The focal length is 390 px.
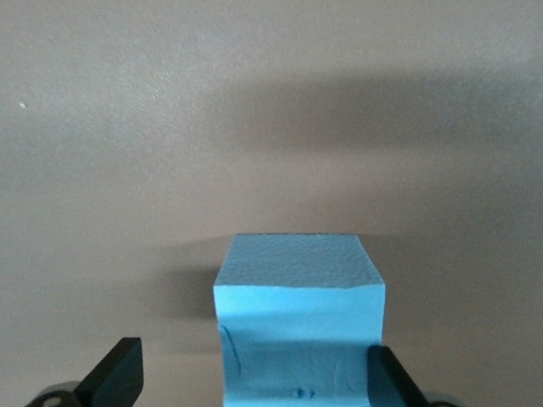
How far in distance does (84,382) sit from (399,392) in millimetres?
96

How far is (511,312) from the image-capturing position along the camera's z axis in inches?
7.49

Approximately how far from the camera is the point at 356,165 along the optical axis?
0.579 ft

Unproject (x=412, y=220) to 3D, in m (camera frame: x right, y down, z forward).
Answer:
(0.067, 0.008, 0.181)

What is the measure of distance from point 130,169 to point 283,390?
11.8 centimetres

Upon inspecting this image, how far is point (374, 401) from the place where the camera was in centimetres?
13.7

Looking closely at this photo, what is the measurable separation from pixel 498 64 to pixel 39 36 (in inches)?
7.76

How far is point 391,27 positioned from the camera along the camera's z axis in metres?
0.163

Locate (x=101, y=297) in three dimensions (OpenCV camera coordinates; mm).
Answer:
(-87, 48, 197)

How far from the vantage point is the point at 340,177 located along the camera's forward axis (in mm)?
178

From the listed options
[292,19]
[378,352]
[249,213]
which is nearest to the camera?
[378,352]

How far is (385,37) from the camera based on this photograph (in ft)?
0.537

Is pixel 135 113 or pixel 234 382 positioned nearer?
pixel 234 382

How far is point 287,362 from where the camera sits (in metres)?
0.142

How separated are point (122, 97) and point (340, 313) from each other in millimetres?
131

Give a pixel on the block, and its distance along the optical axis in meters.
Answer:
(296, 333), 0.139 meters

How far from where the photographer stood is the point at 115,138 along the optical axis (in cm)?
17.8

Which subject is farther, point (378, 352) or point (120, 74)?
point (120, 74)
